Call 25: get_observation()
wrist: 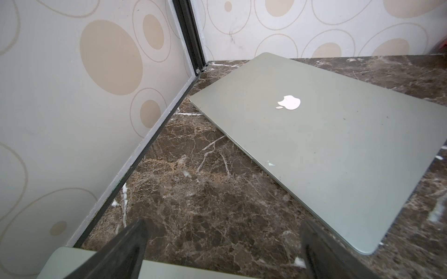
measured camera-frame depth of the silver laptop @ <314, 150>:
183 mm
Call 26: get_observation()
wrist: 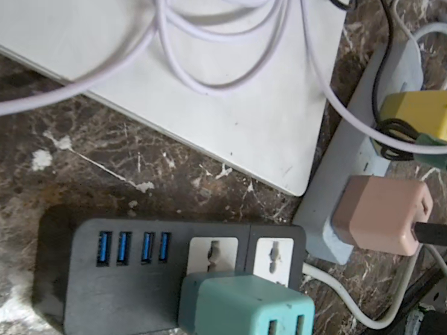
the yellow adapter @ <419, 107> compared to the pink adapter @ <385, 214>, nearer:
the pink adapter
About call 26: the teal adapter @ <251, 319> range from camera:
155 mm
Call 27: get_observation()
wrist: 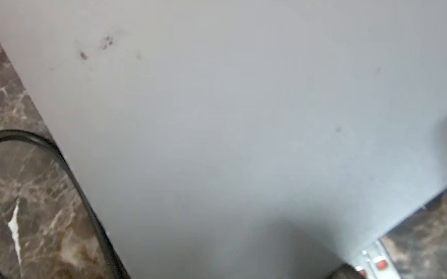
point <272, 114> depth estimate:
101 mm
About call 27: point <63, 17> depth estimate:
100 mm
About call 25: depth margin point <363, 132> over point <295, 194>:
30 mm
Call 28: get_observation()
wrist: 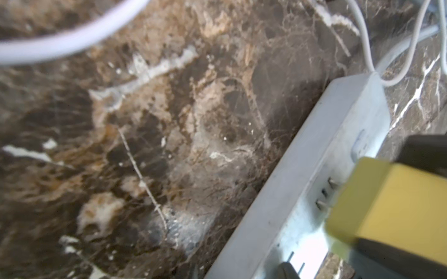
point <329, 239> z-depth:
85 mm
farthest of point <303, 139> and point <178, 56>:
point <303, 139>
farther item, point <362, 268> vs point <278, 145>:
point <278, 145>
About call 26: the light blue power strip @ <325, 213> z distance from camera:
279 mm
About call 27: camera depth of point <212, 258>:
100 mm
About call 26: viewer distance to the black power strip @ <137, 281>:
166 mm
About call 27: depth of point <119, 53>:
100 mm
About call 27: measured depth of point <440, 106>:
103 mm
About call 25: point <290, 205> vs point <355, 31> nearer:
point <290, 205>
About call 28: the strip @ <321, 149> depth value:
105 mm
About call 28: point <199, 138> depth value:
95 mm
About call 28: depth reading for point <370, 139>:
123 mm
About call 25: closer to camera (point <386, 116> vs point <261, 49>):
point <386, 116>
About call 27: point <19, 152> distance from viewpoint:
111 mm
